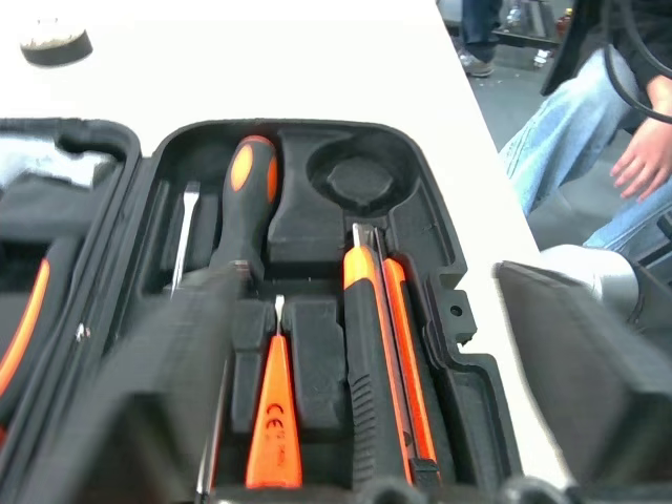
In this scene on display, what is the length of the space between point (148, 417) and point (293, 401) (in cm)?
8.3

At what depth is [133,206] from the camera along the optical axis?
0.621 feet

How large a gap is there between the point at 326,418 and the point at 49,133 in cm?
20.8

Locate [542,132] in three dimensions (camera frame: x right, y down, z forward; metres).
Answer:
(0.422, -0.252, 0.843)

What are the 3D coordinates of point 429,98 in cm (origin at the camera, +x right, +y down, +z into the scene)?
(7.0, -11.8, 30.9)

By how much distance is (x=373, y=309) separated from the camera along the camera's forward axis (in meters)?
0.16

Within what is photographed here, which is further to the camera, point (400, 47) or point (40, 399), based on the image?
point (400, 47)

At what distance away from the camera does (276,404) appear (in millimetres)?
140

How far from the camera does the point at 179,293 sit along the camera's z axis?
0.08 meters

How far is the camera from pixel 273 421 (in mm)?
137

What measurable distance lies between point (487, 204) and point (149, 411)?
21.9 cm

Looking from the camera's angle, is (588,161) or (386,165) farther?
(588,161)

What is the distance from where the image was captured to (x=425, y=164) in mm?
213

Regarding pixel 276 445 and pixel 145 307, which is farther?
pixel 145 307

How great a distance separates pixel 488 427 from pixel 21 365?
0.520ft

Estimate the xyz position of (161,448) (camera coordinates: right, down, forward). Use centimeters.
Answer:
(-2.9, 3.3, 7.0)

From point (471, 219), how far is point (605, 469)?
0.18 m

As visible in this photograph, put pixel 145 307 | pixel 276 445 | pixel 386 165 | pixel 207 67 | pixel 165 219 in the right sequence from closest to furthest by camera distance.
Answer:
pixel 276 445 → pixel 145 307 → pixel 165 219 → pixel 386 165 → pixel 207 67

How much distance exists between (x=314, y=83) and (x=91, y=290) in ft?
0.74

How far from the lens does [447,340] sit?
152mm

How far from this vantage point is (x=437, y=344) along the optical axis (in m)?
0.16

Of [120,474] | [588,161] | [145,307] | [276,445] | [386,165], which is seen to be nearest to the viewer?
[120,474]

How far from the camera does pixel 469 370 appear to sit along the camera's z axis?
14.7 centimetres
